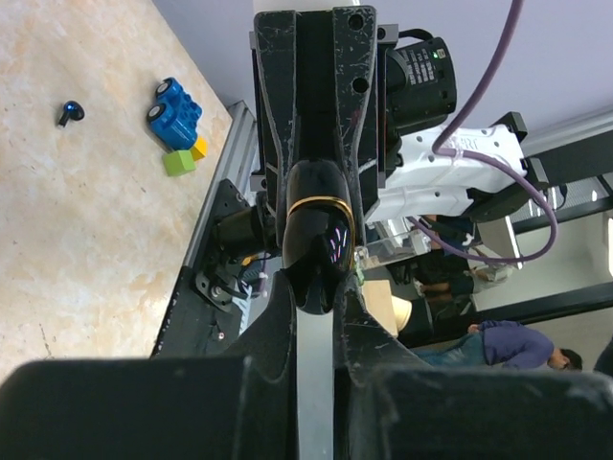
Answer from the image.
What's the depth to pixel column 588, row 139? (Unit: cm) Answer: 81.5
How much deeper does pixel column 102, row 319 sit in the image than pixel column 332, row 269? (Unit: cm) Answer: 23.4
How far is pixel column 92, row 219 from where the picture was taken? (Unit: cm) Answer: 38.7
